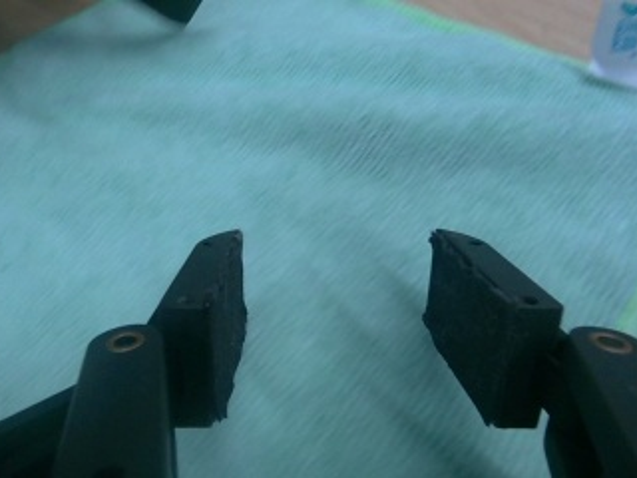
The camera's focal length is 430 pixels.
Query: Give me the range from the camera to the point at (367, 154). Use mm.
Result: 152 mm
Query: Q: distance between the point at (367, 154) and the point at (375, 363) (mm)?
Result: 73 mm
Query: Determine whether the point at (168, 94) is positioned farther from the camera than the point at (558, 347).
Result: Yes
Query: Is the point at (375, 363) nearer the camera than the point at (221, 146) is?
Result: Yes
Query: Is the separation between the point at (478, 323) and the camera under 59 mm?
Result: No
